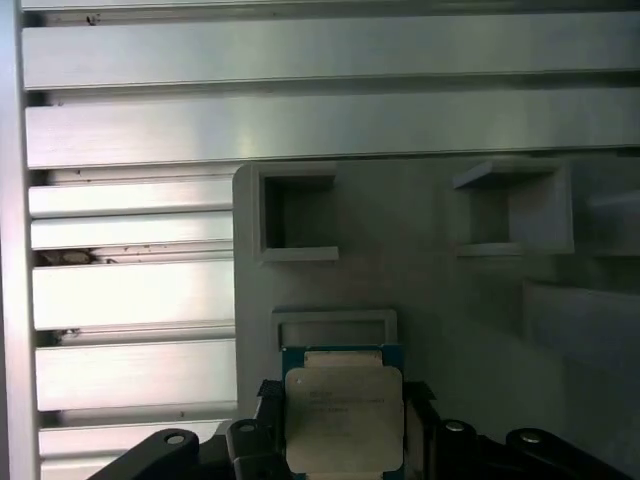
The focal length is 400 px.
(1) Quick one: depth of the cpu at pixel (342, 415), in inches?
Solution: About 5.5 in from the camera.
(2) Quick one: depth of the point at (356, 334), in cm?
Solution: Depth: 17.9 cm.
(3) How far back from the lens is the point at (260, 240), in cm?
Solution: Estimated at 15.4 cm.
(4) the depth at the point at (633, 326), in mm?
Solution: Around 126 mm.
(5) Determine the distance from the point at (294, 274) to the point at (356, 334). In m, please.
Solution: ~0.041 m
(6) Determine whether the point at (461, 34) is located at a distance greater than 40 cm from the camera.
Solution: No.
